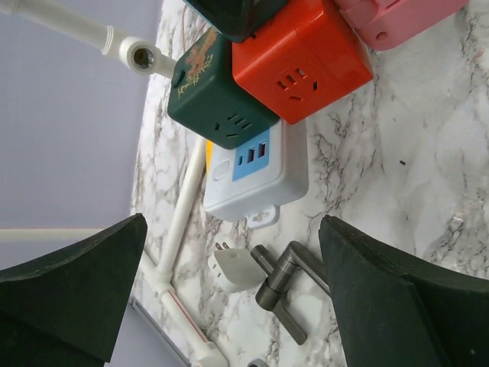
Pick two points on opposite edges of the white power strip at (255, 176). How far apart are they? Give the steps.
Physical size ~ 6.3 cm
Edges: (255, 139), (255, 228)
Size in pixels = 228 - 139 = 89 px
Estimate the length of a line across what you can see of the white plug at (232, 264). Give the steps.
Physical size ~ 7.5 cm
Edges: (217, 243), (249, 289)
Size in pixels = sqrt((249 - 217)**2 + (289 - 243)**2) = 56 px
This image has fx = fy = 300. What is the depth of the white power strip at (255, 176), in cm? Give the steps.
Distance = focal length * physical size / size in pixels = 300 * 6.3 / 89 = 21.2 cm
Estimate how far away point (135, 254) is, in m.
0.140
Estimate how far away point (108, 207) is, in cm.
69.7
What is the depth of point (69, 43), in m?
0.577
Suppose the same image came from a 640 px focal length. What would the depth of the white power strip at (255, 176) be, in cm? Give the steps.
Distance = focal length * physical size / size in pixels = 640 * 6.3 / 89 = 45.3 cm
